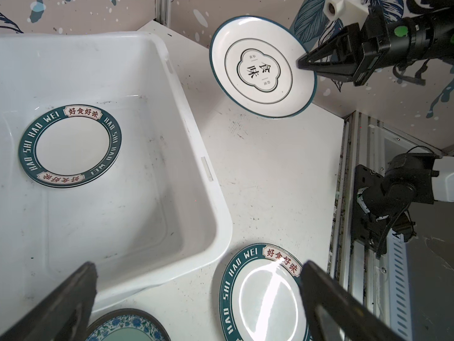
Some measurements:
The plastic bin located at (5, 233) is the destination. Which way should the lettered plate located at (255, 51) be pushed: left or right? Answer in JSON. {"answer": "left"}
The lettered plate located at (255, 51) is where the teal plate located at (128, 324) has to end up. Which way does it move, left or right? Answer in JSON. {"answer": "right"}
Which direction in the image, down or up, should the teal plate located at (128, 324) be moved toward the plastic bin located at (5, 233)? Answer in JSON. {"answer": "up"}
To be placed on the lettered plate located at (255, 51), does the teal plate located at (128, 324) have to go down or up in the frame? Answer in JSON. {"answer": "up"}
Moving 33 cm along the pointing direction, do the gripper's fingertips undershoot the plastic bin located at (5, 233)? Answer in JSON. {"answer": false}
